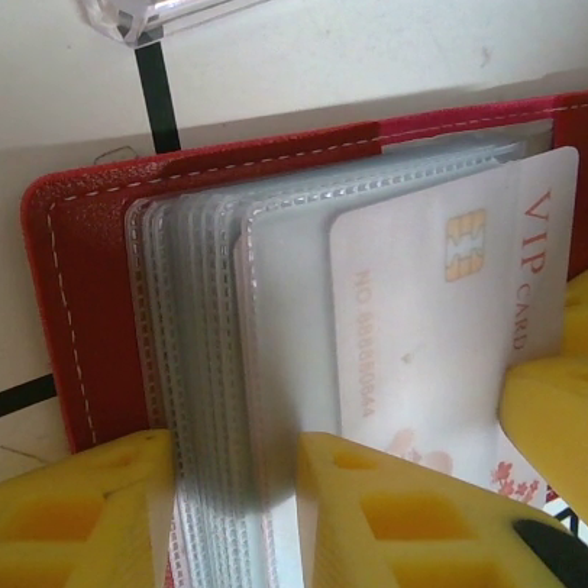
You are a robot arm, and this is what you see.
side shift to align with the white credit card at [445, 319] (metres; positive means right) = +0.036
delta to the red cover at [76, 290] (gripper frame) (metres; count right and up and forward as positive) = -0.022, +0.032, +0.000
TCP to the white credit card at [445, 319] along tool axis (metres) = 0.014
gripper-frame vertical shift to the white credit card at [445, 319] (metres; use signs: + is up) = +0.018
